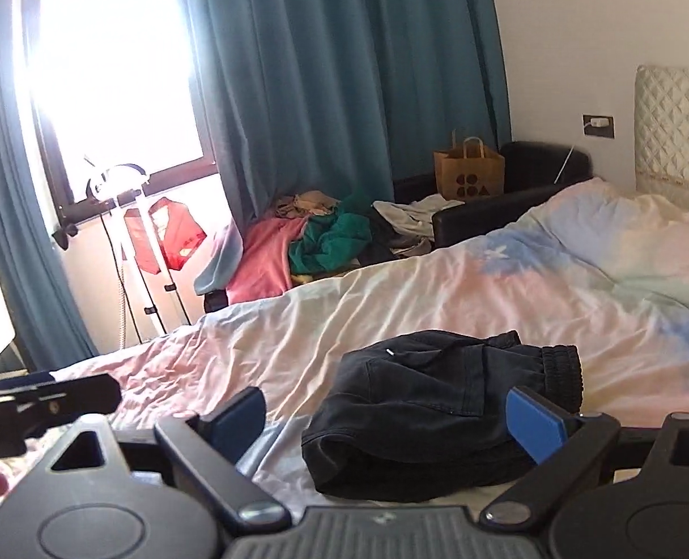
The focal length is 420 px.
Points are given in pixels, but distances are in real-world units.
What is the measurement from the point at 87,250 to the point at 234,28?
1294mm

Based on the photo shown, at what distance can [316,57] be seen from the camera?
5.846ft

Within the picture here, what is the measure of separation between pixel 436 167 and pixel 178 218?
118.5 centimetres

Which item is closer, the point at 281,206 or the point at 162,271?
the point at 162,271

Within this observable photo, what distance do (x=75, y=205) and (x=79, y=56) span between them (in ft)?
2.657

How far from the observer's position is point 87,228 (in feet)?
6.143

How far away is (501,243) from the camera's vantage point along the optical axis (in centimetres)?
104.5

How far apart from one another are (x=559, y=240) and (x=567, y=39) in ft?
3.449

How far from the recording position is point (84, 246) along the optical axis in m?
1.886

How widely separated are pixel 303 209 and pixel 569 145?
1230mm

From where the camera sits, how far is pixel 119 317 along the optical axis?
2007mm

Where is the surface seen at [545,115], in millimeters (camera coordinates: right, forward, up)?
(929, 1734, 788)

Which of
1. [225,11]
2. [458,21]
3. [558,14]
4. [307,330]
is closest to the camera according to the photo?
[307,330]

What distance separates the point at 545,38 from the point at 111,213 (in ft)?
6.337

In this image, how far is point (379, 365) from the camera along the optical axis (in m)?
0.606

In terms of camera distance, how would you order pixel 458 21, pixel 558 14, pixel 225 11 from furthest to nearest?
1. pixel 458 21
2. pixel 225 11
3. pixel 558 14

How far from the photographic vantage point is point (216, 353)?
0.862m

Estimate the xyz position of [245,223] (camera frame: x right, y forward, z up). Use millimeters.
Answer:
(-427, 1782, 240)

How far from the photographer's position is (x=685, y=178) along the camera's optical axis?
934 millimetres

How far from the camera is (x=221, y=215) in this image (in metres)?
1.864

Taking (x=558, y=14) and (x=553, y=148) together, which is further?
(x=553, y=148)

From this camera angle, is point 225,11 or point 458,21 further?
point 458,21

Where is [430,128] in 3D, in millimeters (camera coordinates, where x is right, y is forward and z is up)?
(420, 1999, 760)
